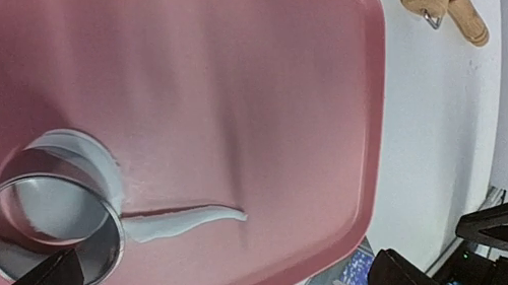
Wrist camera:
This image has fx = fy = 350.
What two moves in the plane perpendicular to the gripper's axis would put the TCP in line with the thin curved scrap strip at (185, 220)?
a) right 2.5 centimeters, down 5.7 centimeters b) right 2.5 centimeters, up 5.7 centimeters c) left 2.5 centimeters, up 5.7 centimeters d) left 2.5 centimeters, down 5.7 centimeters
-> d)
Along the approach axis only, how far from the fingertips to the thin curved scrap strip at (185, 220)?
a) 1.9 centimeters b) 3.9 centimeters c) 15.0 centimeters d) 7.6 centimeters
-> d)
